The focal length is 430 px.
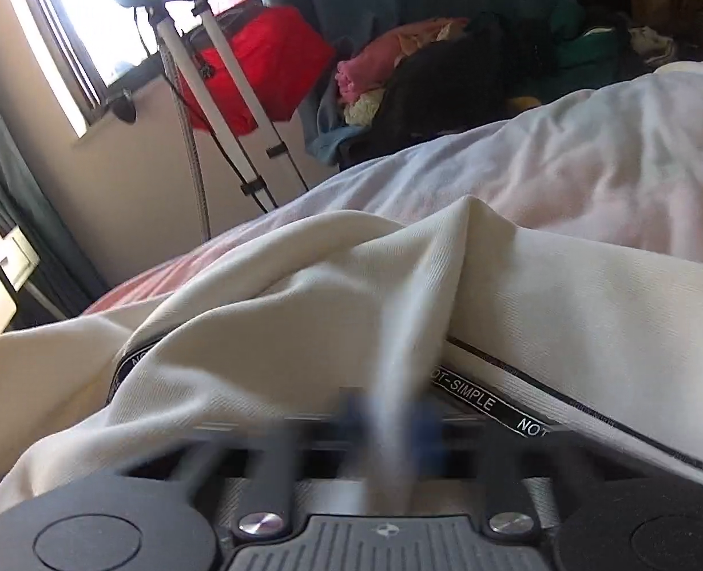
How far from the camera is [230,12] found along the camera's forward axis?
0.856 m

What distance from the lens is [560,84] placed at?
28.26 inches

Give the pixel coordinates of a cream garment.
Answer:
(584, 310)

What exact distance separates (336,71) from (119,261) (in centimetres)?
108.9

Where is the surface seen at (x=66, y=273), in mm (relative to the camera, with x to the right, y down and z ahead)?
(-1132, -55, 1418)

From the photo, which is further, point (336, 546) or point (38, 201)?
point (38, 201)

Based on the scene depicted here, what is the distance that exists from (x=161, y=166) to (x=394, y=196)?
50.44 inches

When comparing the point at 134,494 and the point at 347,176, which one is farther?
the point at 347,176

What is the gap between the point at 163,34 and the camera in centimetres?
66.2

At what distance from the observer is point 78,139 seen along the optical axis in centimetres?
123.8

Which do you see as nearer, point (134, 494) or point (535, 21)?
point (134, 494)

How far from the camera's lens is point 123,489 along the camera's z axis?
6.5 centimetres

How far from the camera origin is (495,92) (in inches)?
28.07

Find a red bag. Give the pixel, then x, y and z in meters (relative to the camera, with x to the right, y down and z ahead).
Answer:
[265,58], at (-0.207, -0.522, 0.878)

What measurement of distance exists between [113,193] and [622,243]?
1.573 m

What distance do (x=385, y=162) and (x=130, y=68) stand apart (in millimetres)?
1283

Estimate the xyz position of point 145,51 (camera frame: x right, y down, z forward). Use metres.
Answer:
(-0.724, -0.800, 1.188)

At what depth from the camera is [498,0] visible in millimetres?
1059

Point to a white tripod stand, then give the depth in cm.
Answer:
[190,74], 71.0 cm

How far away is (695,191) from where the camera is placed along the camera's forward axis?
0.198 meters
